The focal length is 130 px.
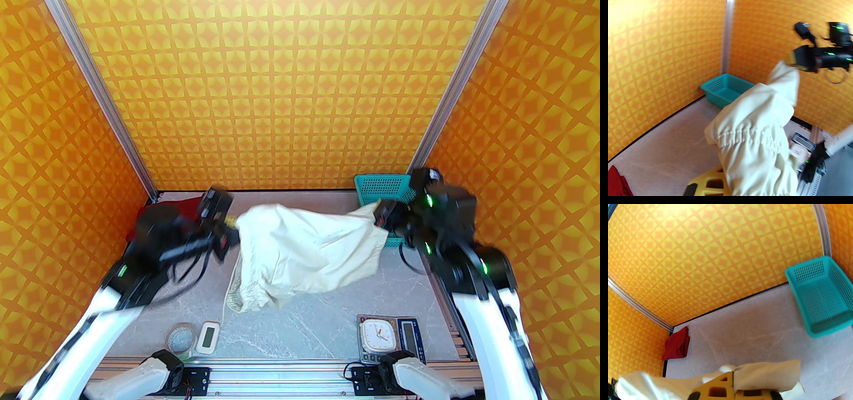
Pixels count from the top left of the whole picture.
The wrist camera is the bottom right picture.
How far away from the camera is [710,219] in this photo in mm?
393

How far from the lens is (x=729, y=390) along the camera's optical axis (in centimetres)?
6.3

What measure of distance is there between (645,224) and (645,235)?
57 mm

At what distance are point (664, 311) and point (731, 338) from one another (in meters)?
0.53

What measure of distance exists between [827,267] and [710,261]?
0.57 meters

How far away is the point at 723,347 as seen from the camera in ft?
1.97

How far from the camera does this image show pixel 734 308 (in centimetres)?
70.4

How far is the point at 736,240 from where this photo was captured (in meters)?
0.47

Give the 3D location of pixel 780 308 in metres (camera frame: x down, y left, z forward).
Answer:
(-0.001, -0.224, 0.556)

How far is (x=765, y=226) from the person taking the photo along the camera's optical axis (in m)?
0.41

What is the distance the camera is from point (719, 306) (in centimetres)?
78.8

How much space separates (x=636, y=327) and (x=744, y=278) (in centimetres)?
77.4

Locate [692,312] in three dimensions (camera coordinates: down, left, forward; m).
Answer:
(0.022, 0.256, 0.823)

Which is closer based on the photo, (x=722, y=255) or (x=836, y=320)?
(x=836, y=320)

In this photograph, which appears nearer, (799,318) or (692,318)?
(799,318)

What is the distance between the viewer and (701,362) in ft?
2.01

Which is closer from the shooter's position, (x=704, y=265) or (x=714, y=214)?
(x=714, y=214)
